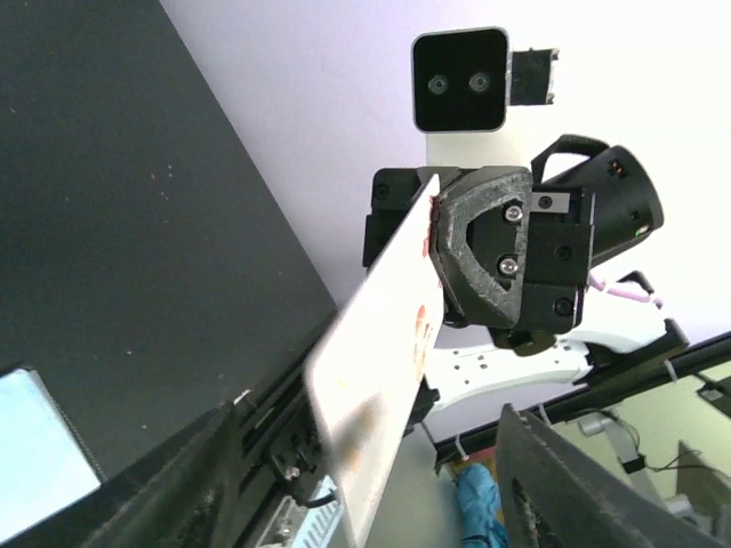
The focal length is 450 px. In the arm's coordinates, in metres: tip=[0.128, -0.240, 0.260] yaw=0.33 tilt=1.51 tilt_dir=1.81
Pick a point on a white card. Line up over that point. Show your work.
White card: at (363, 371)
Where the gripper would land: (369, 432)
Gap right in the picture ≈ -0.018 m
Gap up in the picture ≈ -0.002 m
Picture right, in the arm's axes = (cos(yaw), sin(yaw)) = (cos(0.33), sin(0.33)) = (0.946, 0.324)
Picture up, in the arm's axes = (-sin(yaw), cos(yaw)) = (-0.324, 0.946)
Move = gap right × picture right + gap up × picture up = -0.018 × (0.946, 0.324) + (-0.002) × (-0.324, 0.946) = (-0.016, -0.008) m
New position = tip + move = (0.128, -0.240) + (-0.016, -0.008) = (0.112, -0.248) m
Distance to move = √((-0.016)² + (-0.008)²) = 0.018 m
Already lined up (within 0.02 m)? 0.018 < 0.02, so yes
